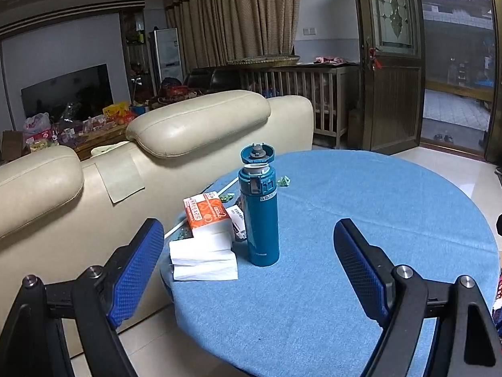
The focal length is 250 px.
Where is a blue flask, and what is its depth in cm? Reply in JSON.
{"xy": [257, 177], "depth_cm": 38.0}
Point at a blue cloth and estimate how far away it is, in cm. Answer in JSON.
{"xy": [292, 324], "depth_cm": 33.0}
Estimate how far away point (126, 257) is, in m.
0.087
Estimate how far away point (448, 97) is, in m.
2.074
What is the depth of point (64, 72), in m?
3.095
